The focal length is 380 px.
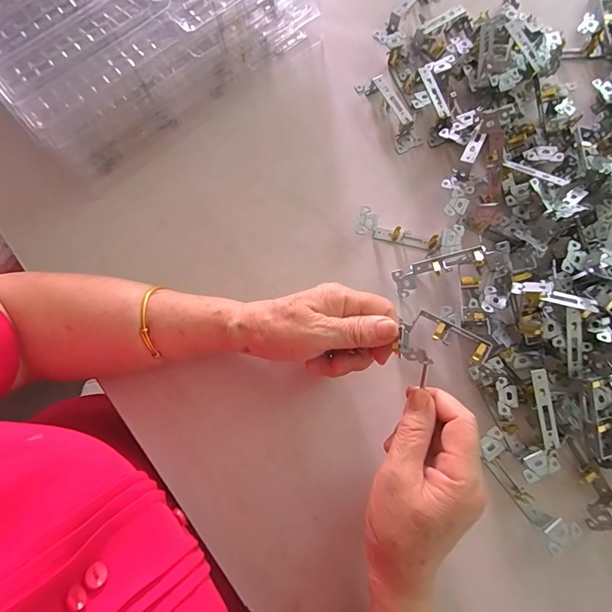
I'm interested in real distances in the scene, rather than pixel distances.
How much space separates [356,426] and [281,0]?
0.456 meters

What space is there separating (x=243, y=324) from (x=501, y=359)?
0.242 m

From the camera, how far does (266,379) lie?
0.367 meters

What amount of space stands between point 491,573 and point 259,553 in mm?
206

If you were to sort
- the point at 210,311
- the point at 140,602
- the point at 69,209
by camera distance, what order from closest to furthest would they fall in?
the point at 140,602, the point at 210,311, the point at 69,209

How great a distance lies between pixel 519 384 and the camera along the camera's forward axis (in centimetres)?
35.5

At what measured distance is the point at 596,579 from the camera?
13.00 inches

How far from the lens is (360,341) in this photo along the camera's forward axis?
294 mm

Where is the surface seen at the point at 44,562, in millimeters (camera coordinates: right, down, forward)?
(-132, 130, 192)

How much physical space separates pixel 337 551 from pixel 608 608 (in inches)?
9.28

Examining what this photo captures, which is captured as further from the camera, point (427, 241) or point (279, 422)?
point (427, 241)

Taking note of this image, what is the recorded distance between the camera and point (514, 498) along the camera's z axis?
344 millimetres

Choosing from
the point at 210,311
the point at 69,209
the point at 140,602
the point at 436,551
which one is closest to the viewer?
the point at 140,602

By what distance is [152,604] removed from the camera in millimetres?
215

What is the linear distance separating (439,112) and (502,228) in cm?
15.1

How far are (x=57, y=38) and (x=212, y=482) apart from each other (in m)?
0.446

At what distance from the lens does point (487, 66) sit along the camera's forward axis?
1.343ft

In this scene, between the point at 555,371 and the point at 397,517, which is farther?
the point at 555,371

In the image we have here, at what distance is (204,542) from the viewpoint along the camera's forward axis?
33.4cm

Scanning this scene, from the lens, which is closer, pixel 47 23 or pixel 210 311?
pixel 210 311

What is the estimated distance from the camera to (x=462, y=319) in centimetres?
35.8

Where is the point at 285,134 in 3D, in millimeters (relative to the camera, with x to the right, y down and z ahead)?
(-24, -199, 443)

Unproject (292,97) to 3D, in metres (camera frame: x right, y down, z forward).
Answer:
(-0.016, -0.249, 0.455)
